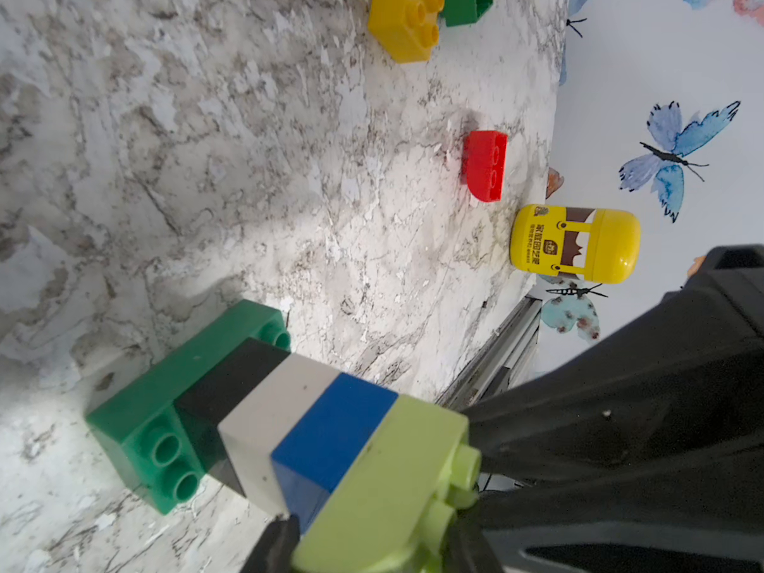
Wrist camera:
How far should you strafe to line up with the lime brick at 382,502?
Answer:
Right by 0.004m
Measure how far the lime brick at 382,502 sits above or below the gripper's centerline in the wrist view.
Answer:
Up by 0.015m
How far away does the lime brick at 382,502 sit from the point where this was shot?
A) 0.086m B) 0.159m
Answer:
A
